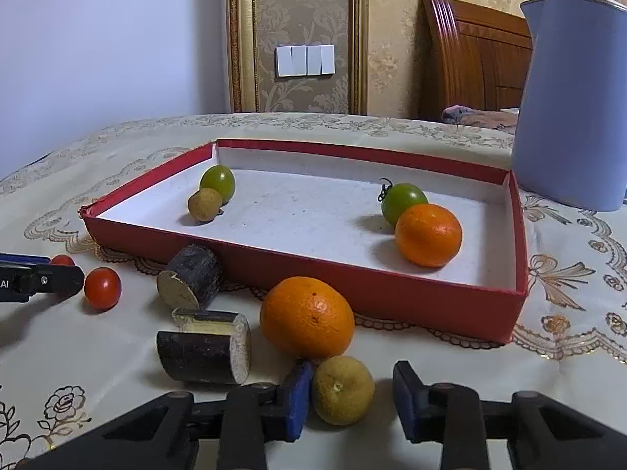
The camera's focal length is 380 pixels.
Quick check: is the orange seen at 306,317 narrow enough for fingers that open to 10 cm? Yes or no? yes
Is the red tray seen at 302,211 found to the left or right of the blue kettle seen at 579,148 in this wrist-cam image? left
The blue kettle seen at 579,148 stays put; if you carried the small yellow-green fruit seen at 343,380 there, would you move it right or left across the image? right
